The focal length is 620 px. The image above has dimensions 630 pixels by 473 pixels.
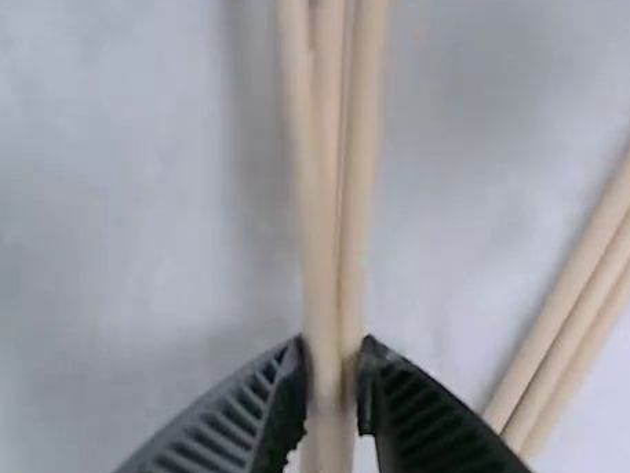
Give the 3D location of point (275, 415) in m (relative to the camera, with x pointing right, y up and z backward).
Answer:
(-0.007, -0.030, -0.104)

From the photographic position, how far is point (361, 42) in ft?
0.402

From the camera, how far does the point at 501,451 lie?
0.304 feet

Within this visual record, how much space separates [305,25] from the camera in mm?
117

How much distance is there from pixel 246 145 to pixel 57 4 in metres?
0.045

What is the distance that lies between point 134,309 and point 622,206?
118 mm

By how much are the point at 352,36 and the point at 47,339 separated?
0.351 feet

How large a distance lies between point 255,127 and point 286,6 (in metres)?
0.029

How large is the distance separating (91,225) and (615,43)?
12.1 centimetres

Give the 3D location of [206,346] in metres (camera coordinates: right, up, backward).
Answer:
(-0.028, -0.028, -0.160)

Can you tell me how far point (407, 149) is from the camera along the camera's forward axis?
136mm

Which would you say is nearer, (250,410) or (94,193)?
(250,410)

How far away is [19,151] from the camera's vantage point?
0.142 meters

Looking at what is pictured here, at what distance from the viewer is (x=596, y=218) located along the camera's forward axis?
0.138m

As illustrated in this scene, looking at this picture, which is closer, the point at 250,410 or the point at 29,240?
the point at 250,410

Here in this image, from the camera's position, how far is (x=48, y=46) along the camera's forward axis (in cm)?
13.3

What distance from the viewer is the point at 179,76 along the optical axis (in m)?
0.133

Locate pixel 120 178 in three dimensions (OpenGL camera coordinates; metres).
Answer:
(-0.043, 0.013, -0.143)

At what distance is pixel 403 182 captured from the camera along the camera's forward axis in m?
0.139

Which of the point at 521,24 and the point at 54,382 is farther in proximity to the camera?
the point at 54,382

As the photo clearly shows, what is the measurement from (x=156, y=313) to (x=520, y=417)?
0.321 ft
